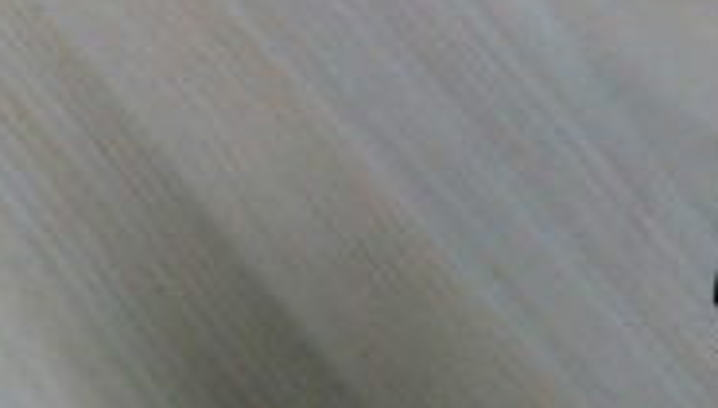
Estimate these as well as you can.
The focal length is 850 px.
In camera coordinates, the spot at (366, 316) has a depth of 147 millimetres.
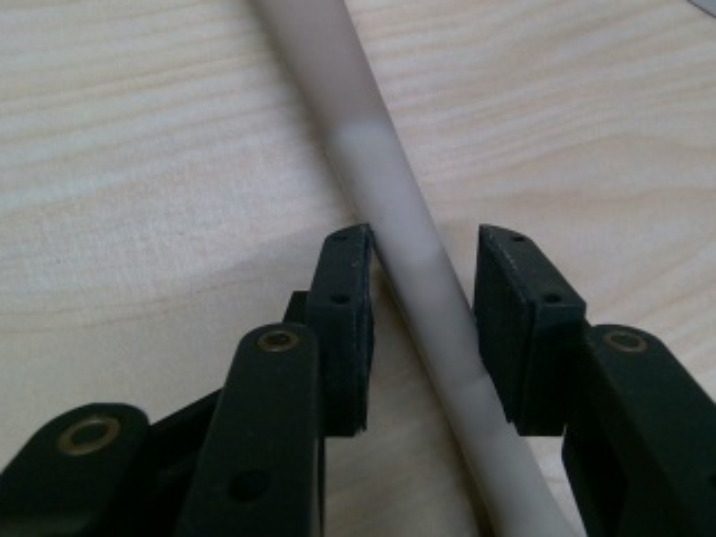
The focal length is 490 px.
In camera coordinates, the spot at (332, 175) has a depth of 122 millimetres.
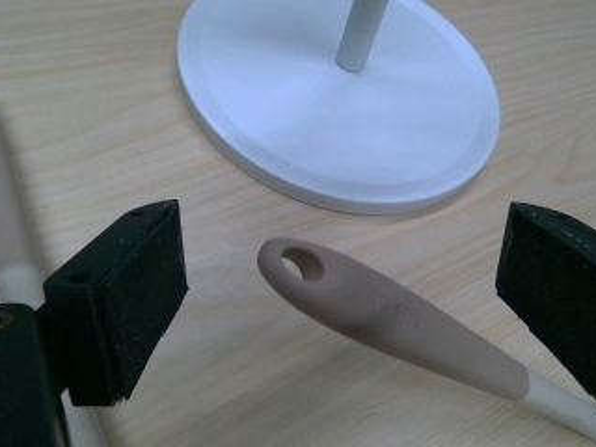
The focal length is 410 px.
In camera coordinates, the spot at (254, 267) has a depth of 191 millimetres.
